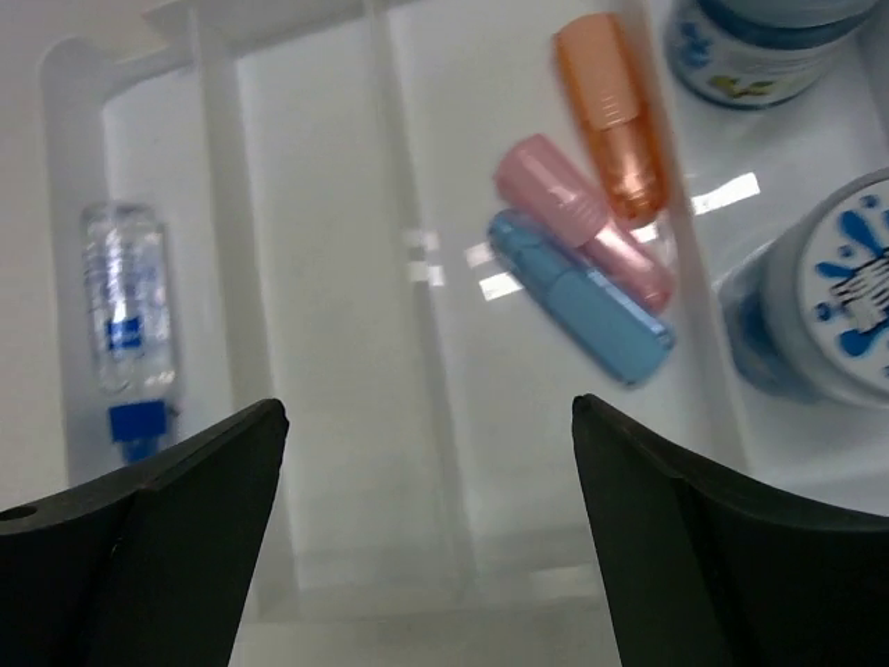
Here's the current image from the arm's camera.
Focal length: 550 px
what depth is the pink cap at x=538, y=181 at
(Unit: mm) 218 millimeters
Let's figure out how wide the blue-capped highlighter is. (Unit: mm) 25 millimeters
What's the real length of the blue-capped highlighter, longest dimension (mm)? 86 millimeters
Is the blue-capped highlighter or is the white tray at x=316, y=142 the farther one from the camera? the white tray
